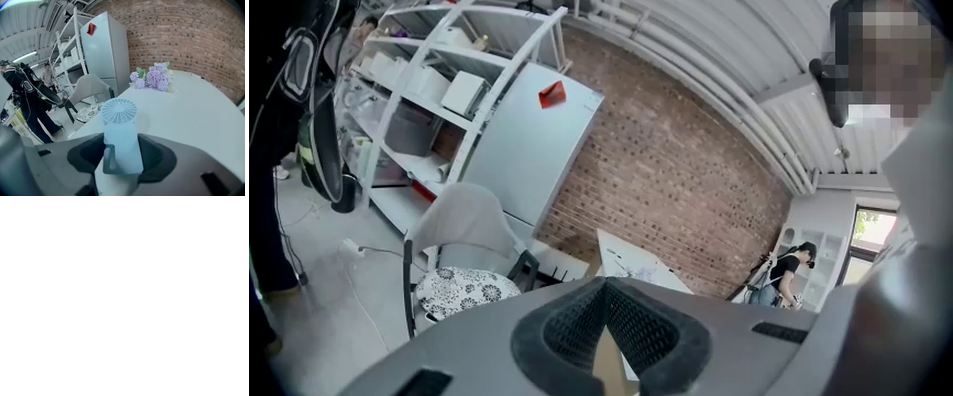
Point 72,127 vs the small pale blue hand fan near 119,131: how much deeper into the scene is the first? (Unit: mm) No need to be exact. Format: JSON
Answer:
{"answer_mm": 932}
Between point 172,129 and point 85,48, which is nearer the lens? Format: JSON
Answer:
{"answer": "point 172,129"}
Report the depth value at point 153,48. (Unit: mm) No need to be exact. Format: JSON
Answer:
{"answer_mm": 905}
